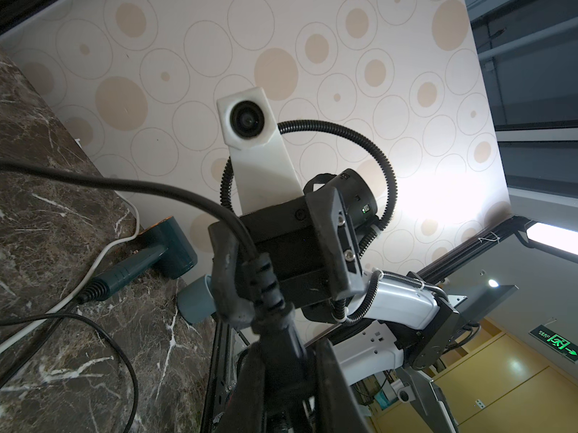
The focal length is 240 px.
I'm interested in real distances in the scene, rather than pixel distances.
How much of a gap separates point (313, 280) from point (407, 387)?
804 mm

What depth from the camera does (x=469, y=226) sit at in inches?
30.63

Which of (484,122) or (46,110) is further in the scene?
(484,122)

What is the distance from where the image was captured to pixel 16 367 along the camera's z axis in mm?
216

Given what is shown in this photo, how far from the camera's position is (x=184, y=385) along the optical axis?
404 millimetres

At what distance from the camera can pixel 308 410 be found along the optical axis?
0.257 feet

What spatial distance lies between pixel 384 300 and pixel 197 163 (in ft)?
1.615

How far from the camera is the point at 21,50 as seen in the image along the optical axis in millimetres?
478

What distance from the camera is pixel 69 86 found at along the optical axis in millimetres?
506

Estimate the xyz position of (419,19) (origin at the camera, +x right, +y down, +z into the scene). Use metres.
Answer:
(0.322, -0.458, 0.601)

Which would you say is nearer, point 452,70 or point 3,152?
point 3,152

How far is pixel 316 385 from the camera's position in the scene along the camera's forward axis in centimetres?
7.8

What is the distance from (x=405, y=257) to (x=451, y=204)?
20.5 centimetres

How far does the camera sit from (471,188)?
74.5 cm

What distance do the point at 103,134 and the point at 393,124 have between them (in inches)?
27.84

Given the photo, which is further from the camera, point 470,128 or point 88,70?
point 470,128

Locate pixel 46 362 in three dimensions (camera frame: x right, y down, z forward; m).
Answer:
(-0.245, 0.138, 0.242)

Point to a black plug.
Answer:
(270, 299)
